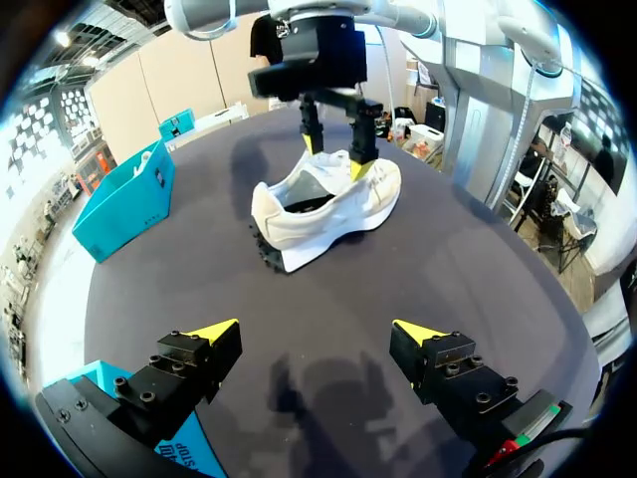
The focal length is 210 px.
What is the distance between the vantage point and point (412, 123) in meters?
2.151

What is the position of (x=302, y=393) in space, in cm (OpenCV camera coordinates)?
(-1.7, 16.8, 19.3)

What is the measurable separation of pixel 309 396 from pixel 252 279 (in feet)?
0.599

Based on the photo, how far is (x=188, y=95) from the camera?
146.2 cm

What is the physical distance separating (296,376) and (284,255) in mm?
159

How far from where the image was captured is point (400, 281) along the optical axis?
0.901 feet

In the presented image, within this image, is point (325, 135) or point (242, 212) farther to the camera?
point (325, 135)

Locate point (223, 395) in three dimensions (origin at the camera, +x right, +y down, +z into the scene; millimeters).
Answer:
(-114, 186, 190)

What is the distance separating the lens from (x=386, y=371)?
200 millimetres

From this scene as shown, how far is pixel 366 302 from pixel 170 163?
758 mm

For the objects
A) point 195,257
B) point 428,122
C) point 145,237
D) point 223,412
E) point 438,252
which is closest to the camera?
point 223,412

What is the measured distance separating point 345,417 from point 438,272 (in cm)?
23.4

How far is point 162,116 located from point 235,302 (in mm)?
2435

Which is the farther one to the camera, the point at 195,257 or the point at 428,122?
the point at 428,122

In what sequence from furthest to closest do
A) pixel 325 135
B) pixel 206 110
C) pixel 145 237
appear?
pixel 206 110
pixel 325 135
pixel 145 237

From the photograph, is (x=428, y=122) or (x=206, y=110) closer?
(x=206, y=110)

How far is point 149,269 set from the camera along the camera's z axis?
0.329 metres

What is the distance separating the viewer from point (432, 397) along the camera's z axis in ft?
0.167

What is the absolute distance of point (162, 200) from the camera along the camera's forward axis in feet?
1.389

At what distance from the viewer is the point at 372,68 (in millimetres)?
1868

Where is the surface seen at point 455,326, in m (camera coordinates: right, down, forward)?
(0.183, 0.109, 0.219)

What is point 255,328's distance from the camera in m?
0.250

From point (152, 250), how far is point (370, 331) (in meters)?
0.457
